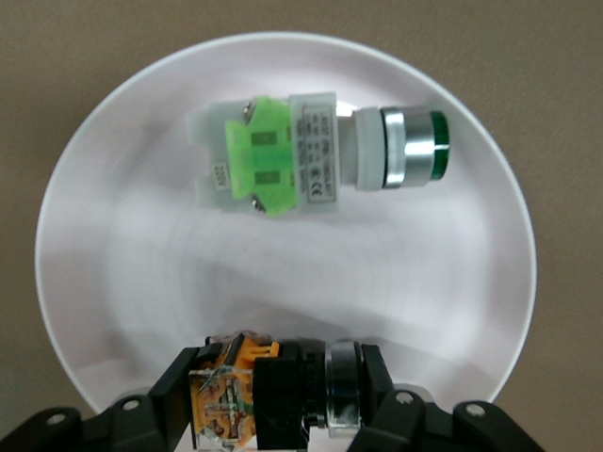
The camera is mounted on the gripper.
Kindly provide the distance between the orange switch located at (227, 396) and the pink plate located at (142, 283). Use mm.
61
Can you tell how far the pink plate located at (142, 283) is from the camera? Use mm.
155
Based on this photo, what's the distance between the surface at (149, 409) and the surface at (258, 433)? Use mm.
41
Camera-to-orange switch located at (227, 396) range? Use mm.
130
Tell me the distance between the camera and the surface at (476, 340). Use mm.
148
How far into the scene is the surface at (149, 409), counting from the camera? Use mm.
108
